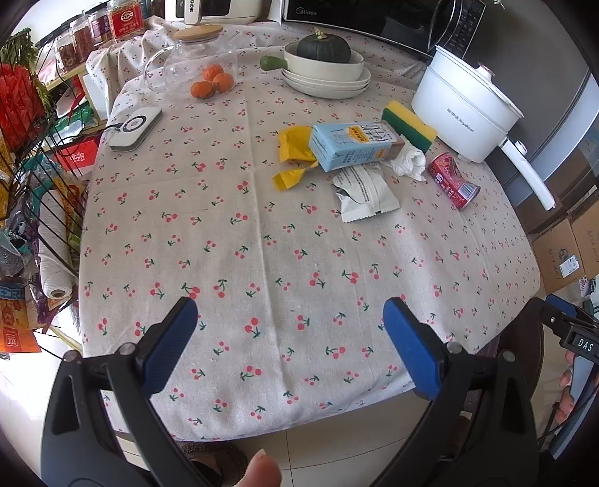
the spot at x=179, y=95 z-depth	32.8 cm
shallower of the spot at x=261, y=63 and the spot at x=299, y=244	the spot at x=299, y=244
camera-to-spot at x=97, y=230 distance	20.1 cm
distance from camera to the spot at x=145, y=325	17.1 cm
depth order the spot at x=333, y=385 vs the spot at x=189, y=182 - farther	the spot at x=189, y=182
